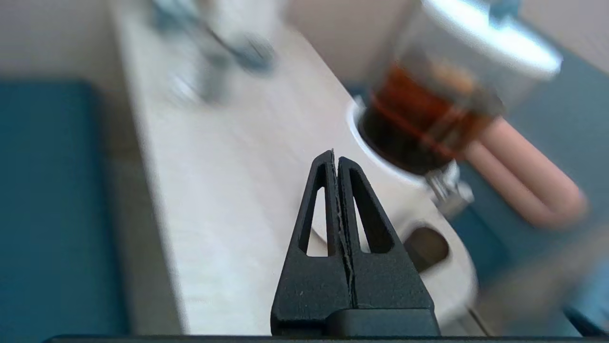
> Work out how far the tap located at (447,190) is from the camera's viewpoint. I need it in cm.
Depth: 46.9 centimetres.
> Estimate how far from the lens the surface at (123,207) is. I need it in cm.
It's roughly 134.7 centimetres from the lens.
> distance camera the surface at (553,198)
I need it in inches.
It's 43.4 inches away.
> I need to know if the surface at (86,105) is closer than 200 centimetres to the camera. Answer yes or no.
yes
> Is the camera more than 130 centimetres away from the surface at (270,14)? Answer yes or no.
no
